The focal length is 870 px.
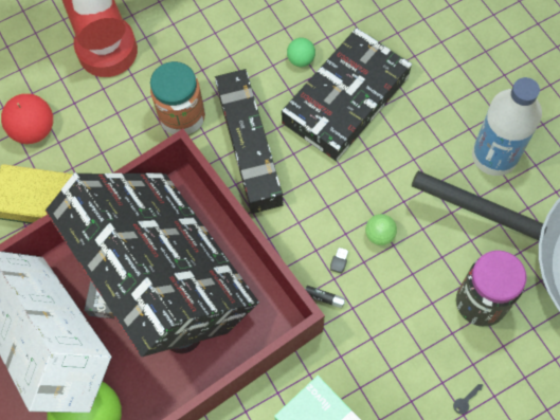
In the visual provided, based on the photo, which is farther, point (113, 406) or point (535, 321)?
point (535, 321)

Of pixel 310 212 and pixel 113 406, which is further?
pixel 310 212

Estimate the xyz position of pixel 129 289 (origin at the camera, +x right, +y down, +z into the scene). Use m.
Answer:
(-0.160, 0.085, 0.928)

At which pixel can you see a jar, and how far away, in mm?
(491, 288), 973 mm

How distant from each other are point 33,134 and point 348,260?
44.3 centimetres

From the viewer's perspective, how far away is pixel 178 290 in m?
0.94

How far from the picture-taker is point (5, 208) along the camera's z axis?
110.9cm

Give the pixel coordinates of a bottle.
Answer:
(507, 128)

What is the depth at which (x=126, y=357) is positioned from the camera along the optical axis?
1066 millimetres

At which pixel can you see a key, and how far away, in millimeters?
(465, 401), 1036 millimeters

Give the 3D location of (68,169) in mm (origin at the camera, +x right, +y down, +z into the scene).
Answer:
(-283, -54, 1166)

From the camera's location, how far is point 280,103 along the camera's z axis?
119.7 centimetres

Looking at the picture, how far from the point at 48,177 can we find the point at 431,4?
23.10 inches

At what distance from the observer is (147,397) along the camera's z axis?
1046 millimetres

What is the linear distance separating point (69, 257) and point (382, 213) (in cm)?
40.7

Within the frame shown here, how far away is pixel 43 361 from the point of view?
873 millimetres

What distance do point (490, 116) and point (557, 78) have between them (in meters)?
0.21

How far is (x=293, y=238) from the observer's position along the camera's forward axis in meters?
1.12

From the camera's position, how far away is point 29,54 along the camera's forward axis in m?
1.24
